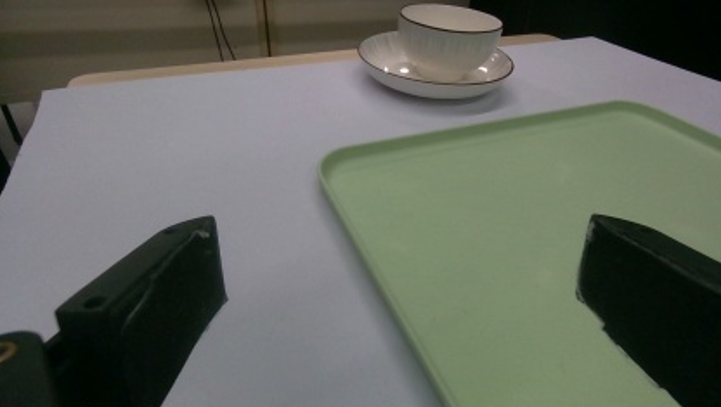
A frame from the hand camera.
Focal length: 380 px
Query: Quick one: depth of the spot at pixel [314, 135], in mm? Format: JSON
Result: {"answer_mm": 344}
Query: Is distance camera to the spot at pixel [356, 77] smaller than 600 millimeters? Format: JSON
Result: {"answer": true}
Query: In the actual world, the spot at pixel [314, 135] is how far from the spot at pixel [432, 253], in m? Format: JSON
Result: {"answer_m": 0.168}
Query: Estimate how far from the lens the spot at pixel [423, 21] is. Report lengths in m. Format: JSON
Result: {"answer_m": 0.451}
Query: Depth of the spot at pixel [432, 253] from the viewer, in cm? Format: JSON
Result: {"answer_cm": 23.5}
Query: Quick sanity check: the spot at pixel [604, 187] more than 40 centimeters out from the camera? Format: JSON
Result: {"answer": false}
